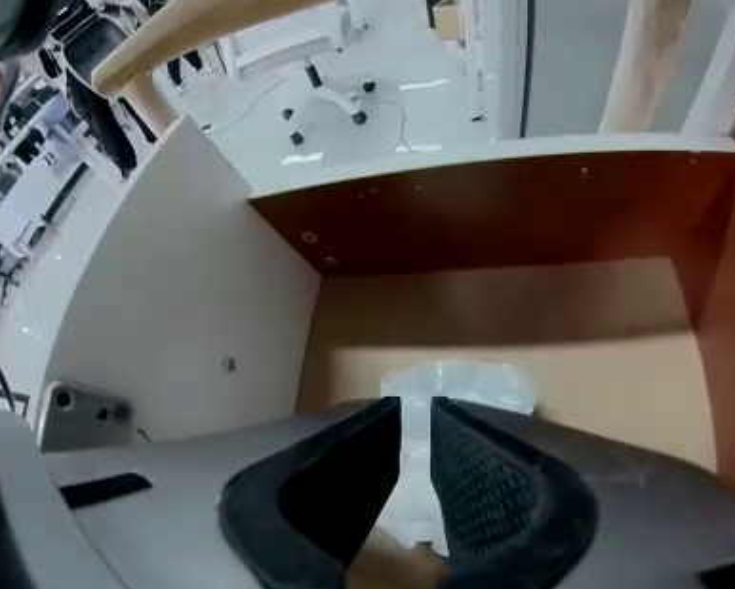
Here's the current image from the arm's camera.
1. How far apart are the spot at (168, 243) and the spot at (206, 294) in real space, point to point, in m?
Just about 0.032 m.
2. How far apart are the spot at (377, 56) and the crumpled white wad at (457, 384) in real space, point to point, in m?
Just about 1.980 m.
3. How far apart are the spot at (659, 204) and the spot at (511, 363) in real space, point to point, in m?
Just about 0.127 m.
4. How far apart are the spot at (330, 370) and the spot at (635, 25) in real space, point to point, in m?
Just about 0.276 m.
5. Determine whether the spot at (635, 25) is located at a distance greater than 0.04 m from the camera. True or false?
true
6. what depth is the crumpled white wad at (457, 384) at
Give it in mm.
I'd say 169 mm.
